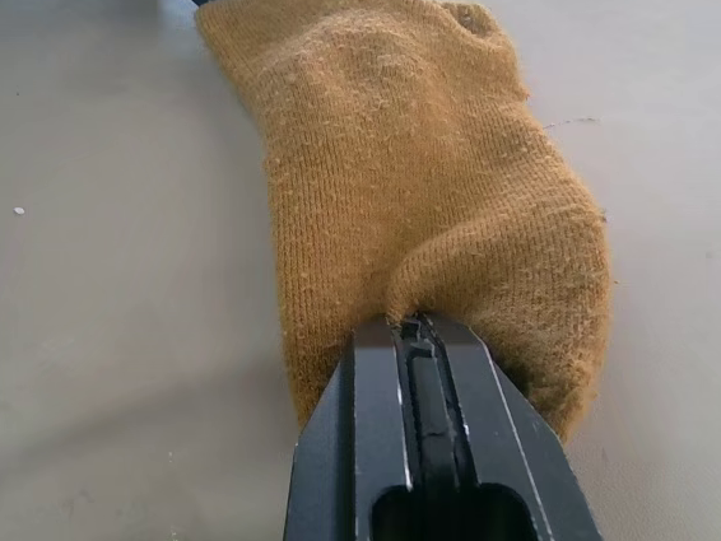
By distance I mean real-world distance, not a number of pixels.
Pixel 7,449 to pixel 13,335, how far?

2.5 cm

Let me know whether pixel 604,446 is farther from the camera than 7 cm. Yes or no?

yes

Nearer to camera: pixel 0,401, or pixel 157,173?

pixel 0,401

Looking at this photo, what's the depth of pixel 412,337?

8.9 cm

